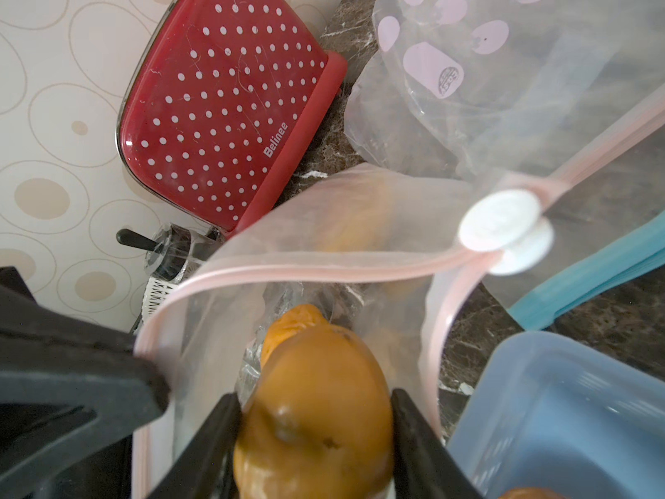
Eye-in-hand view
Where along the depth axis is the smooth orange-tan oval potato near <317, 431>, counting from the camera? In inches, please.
2.8 inches
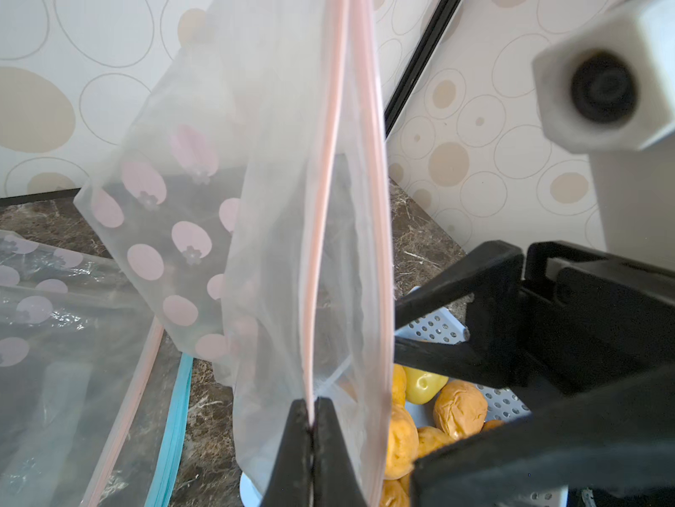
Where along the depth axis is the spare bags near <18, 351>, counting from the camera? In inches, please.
8.8 inches
